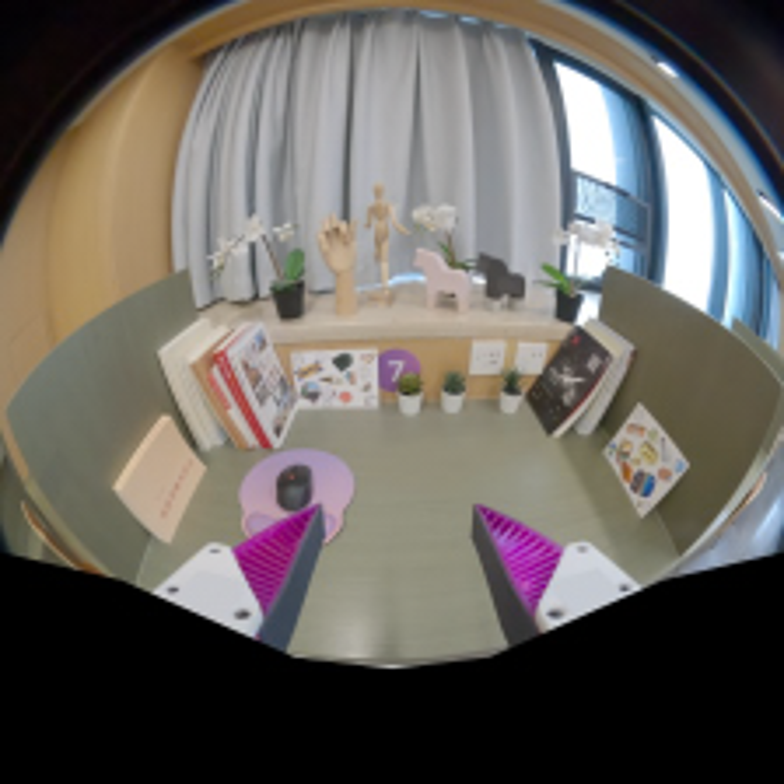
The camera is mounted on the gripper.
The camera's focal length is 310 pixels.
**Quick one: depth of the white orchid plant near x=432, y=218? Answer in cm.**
69.6

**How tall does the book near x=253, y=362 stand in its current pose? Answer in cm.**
22.9

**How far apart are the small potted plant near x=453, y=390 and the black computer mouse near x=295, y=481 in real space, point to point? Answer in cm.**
42.0

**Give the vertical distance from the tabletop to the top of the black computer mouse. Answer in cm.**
4.4

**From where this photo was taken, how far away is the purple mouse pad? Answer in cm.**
54.2

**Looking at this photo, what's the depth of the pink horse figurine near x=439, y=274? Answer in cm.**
70.7

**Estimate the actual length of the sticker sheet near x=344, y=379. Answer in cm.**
20.2

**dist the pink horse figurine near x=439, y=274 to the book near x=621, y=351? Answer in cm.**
47.0

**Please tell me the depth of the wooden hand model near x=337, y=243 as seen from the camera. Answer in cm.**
63.6

